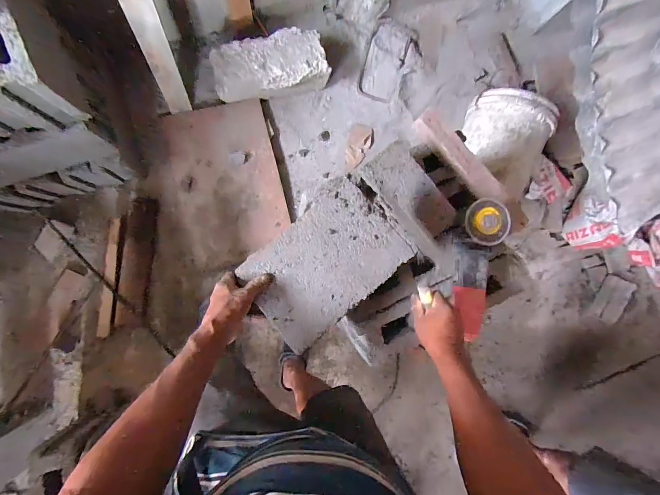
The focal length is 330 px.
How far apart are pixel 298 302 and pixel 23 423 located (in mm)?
1070

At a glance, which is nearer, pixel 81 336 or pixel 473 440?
pixel 473 440

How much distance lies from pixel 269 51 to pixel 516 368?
1.533 meters

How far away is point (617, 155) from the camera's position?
748 mm

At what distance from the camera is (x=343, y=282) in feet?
1.946

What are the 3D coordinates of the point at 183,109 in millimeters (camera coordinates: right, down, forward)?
(-530, -497, 1180)

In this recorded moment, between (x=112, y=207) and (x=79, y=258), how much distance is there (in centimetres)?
20.3

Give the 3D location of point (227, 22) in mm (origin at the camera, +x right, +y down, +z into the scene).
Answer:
(-363, -794, 1153)

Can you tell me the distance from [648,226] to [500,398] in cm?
95.6

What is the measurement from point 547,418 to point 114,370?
1680 millimetres

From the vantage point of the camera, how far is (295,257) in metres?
0.584

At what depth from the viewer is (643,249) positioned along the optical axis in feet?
4.466

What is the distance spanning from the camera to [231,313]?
0.502 metres

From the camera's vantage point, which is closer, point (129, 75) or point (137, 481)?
point (137, 481)

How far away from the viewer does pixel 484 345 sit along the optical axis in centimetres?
139.3

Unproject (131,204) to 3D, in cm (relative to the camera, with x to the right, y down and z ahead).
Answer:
(-70.0, -15.1, 115.1)

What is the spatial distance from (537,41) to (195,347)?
184.8 centimetres

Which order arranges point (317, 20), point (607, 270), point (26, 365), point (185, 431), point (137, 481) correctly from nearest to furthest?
point (137, 481), point (185, 431), point (26, 365), point (317, 20), point (607, 270)

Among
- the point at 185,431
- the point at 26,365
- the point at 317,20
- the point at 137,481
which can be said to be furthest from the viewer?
the point at 317,20

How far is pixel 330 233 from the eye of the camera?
1.942ft

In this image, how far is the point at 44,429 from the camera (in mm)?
1050

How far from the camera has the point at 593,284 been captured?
143.9cm
